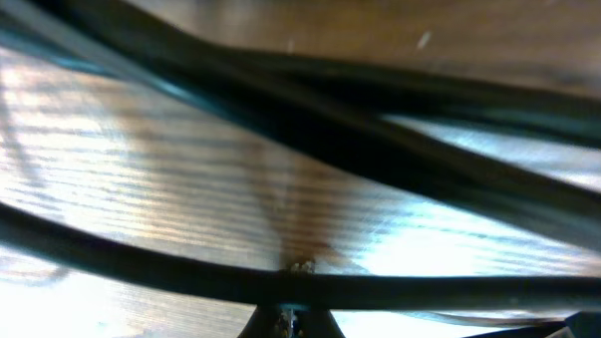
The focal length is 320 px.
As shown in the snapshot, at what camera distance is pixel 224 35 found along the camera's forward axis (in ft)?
0.164

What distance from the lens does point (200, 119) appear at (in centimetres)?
6.3

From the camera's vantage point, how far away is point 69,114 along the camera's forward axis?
0.069 metres

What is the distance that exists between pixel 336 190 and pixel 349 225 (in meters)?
0.012

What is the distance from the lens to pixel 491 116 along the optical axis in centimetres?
5.1

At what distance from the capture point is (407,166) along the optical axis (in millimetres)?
60

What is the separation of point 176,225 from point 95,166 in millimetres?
26

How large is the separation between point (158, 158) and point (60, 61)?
1.01 inches

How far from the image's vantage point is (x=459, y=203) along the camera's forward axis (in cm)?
6.4

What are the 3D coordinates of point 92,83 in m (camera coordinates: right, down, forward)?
(-0.040, -0.017, 0.062)

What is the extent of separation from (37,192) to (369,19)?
0.104 metres

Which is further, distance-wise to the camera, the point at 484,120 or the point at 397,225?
the point at 397,225

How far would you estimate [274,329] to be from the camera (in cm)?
6.1

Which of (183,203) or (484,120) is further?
(183,203)

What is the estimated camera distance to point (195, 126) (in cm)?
6.4

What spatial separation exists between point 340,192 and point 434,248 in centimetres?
2.7

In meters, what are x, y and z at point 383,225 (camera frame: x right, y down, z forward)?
(0.019, 0.013, 0.073)

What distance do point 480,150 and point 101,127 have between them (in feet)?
0.248

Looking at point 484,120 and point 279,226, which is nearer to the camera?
point 484,120

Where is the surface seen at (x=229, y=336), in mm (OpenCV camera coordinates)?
(-32, 76, 145)

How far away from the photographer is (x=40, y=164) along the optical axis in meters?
0.084
